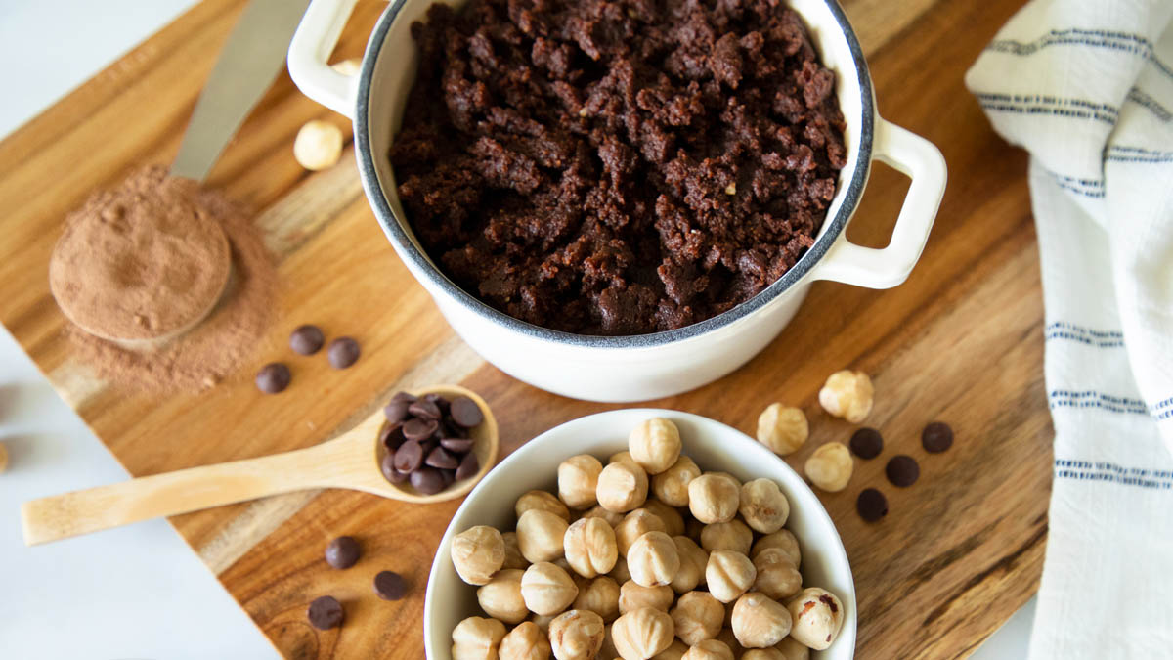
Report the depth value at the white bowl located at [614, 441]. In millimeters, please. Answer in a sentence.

The distance from the camera to the white bowl located at [614, 441] is 360 millimeters.

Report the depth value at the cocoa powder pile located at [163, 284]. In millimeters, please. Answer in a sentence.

The distance from the camera to the cocoa powder pile located at [163, 284] is 391 millimeters.

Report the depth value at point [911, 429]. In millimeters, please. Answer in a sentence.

The distance from the camera to point [911, 429] is 382 millimeters.

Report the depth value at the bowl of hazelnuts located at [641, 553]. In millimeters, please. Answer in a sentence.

The distance from the camera to the bowl of hazelnuts located at [641, 553] is 329 millimeters.

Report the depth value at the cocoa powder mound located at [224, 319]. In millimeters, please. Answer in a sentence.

The distance from the camera to the cocoa powder mound located at [224, 319] is 398 millimeters.

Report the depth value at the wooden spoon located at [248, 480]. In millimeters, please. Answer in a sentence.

The distance from the camera to the wooden spoon located at [248, 480] is 375 millimeters.

